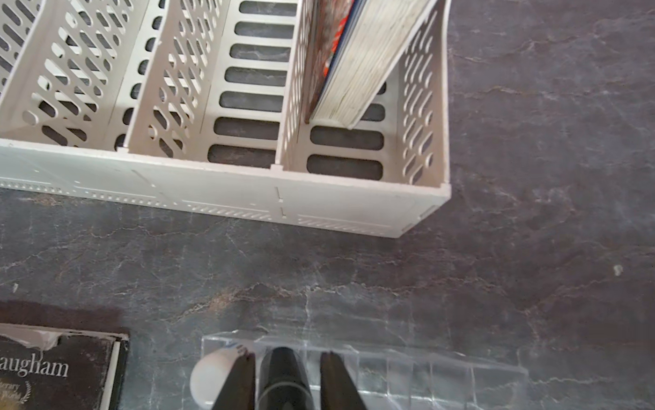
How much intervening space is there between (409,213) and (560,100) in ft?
0.620

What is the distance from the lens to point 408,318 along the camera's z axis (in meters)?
0.224

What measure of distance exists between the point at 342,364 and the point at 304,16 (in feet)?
0.582

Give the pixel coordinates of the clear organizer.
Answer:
(423, 398)

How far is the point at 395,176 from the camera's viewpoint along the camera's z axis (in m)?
0.246

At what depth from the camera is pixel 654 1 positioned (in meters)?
0.313

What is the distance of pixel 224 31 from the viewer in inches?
10.62

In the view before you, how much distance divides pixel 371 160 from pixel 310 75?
0.249ft

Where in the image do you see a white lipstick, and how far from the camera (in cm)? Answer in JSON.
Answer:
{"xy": [210, 378], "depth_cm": 11.7}

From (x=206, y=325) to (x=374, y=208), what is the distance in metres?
0.136

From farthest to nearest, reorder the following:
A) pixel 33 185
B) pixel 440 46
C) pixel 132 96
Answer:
pixel 132 96
pixel 33 185
pixel 440 46

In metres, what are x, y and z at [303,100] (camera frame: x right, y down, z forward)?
(-0.020, -0.074, 0.237)

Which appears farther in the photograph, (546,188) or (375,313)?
(546,188)

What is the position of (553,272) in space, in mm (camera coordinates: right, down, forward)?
(151, 42, 240)

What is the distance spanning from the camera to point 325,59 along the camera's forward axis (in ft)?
0.620

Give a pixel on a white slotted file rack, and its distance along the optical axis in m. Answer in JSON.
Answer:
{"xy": [152, 172], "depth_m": 0.159}

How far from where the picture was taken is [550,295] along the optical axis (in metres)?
0.236

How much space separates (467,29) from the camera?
293mm

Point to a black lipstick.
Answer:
(281, 382)

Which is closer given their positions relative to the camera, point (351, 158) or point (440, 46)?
point (440, 46)

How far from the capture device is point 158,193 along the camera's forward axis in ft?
0.636
